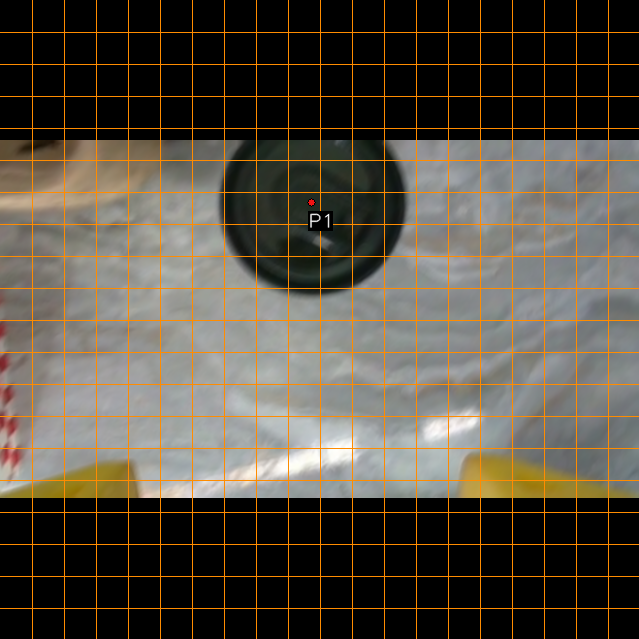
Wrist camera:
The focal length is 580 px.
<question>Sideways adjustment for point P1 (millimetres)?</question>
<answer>That's 8 mm to the right.</answer>
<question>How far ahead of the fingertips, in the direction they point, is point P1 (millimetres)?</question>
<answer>Point P1: 180 mm.</answer>
